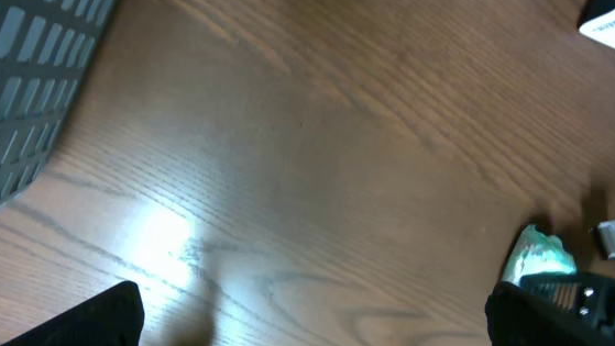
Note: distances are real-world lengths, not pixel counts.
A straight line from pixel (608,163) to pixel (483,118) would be 198 millimetres long.
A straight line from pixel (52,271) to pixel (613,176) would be 670 millimetres long.
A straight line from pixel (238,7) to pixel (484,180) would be 335 millimetres long.
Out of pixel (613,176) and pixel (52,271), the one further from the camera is pixel (613,176).
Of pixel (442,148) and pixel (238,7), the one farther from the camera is pixel (442,148).
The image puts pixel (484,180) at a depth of 424 millimetres.
